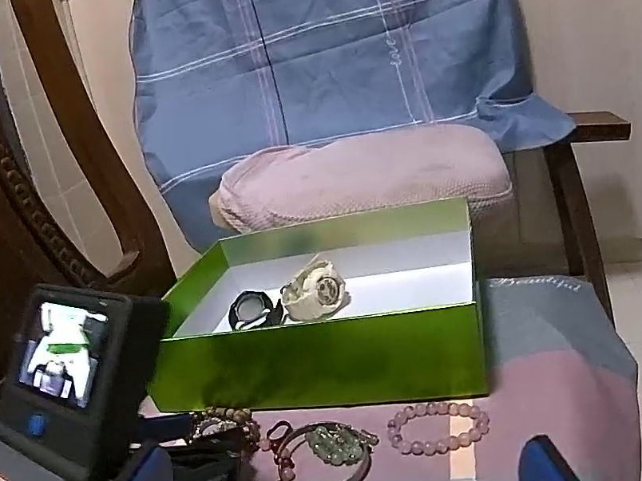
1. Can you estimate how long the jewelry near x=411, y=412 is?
6.4 centimetres
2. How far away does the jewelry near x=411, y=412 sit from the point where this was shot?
32.3 centimetres
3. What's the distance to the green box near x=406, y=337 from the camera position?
30.5 centimetres
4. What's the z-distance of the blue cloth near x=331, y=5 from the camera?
96.4 centimetres
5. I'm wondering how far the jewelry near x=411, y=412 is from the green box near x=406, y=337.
5.5 centimetres
